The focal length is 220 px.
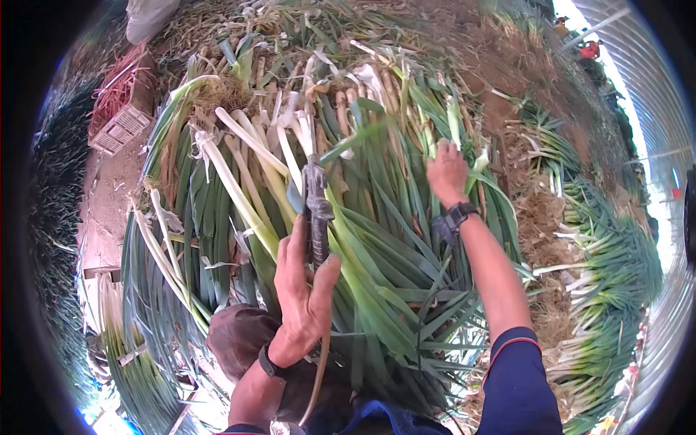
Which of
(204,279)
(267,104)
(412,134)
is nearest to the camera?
(204,279)

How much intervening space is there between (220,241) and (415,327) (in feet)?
1.455

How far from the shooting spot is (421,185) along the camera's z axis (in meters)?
0.559

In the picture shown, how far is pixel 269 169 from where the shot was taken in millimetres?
446

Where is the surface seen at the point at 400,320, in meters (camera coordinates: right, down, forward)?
(0.069, 0.184, 0.382)

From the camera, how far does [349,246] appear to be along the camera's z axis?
1.381ft

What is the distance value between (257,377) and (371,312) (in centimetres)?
22.5

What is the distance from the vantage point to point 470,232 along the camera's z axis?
1.219 feet

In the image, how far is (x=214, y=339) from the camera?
0.266 metres

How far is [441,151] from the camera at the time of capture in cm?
44.4

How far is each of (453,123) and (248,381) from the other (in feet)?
2.406

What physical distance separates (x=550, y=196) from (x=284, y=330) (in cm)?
134.1

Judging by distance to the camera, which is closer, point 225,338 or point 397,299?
point 225,338

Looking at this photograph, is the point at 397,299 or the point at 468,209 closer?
the point at 468,209

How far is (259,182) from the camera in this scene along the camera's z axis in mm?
471

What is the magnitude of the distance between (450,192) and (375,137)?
265mm

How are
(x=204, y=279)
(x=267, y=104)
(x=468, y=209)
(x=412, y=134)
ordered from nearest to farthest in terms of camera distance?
(x=468, y=209) < (x=204, y=279) < (x=267, y=104) < (x=412, y=134)

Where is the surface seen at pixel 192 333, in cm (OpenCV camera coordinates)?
(-45.2, 29.5, 40.0)

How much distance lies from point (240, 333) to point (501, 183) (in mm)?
958

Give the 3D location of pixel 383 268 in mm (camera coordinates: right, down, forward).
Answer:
(43, 101, 472)

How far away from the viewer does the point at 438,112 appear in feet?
1.938

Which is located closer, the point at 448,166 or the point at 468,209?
the point at 468,209

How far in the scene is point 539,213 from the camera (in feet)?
3.162
